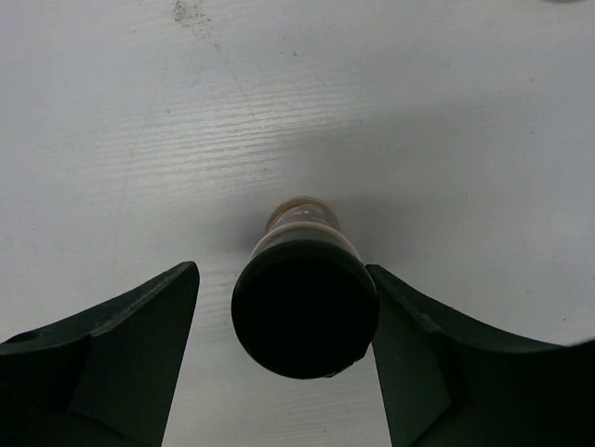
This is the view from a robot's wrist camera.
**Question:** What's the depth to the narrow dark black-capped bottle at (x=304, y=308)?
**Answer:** Roughly 94 mm from the viewpoint.

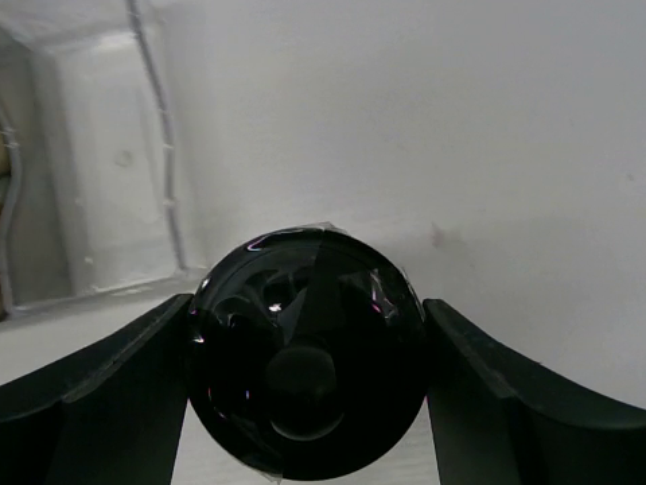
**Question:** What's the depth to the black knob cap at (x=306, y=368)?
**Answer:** Roughly 120 mm from the viewpoint.

